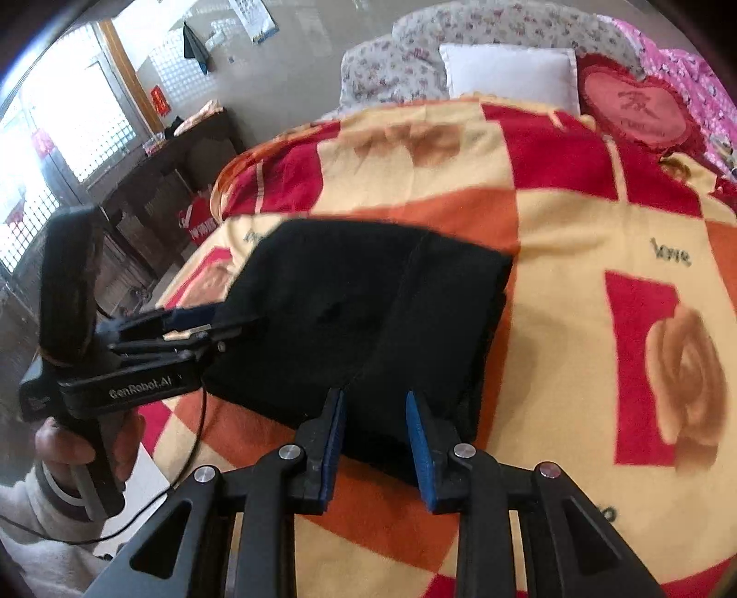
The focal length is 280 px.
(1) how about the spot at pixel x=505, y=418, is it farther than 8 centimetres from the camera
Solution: yes
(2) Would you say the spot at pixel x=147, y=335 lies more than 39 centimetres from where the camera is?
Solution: no
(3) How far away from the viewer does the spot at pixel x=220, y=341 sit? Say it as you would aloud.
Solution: fifteen centimetres
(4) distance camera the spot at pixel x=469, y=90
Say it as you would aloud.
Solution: fifty-two centimetres
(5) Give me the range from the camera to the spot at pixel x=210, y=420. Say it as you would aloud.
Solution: twenty-one centimetres
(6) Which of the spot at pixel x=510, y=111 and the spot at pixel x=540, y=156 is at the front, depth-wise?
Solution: the spot at pixel x=540, y=156
